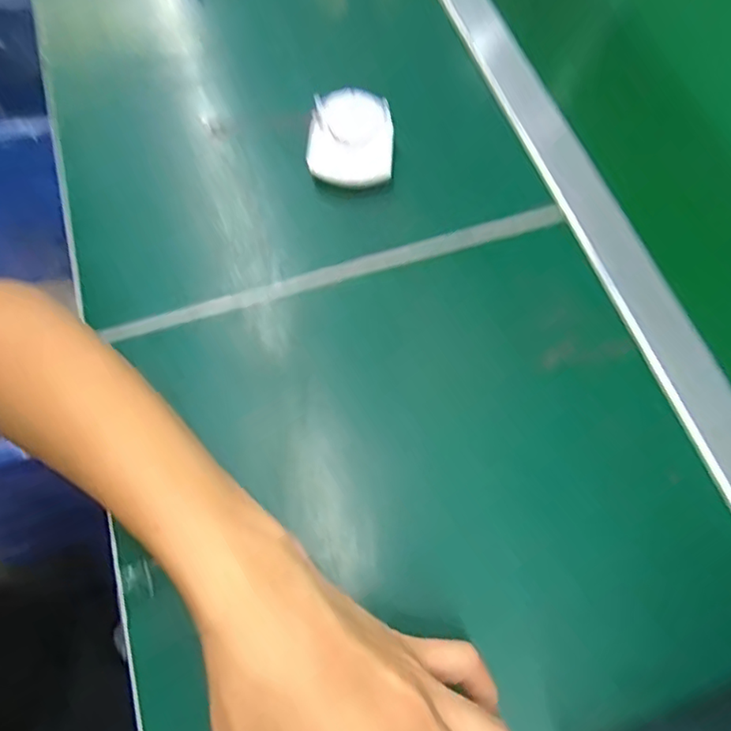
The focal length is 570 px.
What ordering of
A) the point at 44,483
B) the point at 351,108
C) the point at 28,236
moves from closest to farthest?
the point at 351,108 < the point at 44,483 < the point at 28,236

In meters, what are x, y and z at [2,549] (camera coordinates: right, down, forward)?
(-0.310, 0.157, 0.483)

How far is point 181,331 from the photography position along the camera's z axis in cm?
38.2

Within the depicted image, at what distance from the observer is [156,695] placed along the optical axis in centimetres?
29.7

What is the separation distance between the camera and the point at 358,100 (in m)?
0.428

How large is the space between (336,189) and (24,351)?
0.803ft

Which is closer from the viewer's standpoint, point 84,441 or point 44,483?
point 84,441

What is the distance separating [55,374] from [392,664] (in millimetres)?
207

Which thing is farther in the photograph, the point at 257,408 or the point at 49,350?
the point at 257,408

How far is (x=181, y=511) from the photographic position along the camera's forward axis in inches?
10.19

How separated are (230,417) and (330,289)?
0.113 m

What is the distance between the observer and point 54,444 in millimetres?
271

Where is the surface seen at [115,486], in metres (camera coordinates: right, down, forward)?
(-0.119, 0.058, 0.268)

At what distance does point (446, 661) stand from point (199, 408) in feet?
0.747

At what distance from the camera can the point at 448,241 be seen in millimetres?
402

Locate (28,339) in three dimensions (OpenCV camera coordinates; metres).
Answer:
(-0.170, -0.013, 0.285)

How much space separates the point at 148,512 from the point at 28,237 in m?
0.675

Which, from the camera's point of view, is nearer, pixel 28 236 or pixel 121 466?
pixel 121 466

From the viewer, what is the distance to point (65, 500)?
0.510 metres

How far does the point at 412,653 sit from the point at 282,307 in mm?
232

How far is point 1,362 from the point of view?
0.273 m

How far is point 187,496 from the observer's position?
0.263m

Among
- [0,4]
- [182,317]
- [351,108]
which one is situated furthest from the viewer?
[0,4]
